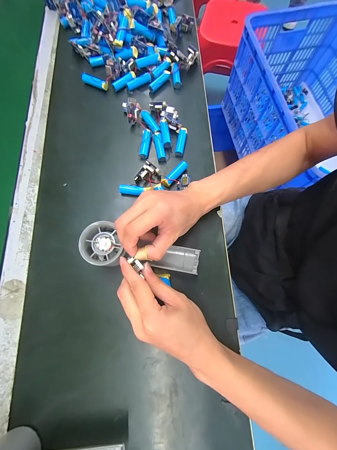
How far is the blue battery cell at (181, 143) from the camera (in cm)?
33.9
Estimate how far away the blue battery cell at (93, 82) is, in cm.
37.5
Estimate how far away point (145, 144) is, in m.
0.332
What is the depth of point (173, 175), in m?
0.316
